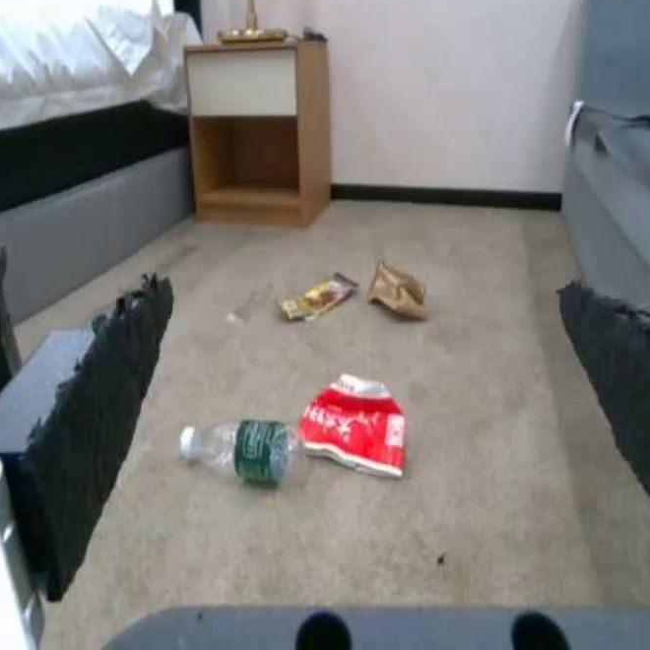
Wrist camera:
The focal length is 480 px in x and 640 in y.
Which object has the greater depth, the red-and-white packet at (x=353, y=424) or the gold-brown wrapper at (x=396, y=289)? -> the gold-brown wrapper
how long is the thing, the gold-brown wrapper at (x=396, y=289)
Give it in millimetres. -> around 136 millimetres
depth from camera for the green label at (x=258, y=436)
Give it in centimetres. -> around 63.7 centimetres
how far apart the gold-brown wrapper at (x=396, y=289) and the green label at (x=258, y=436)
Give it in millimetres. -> around 495 millimetres
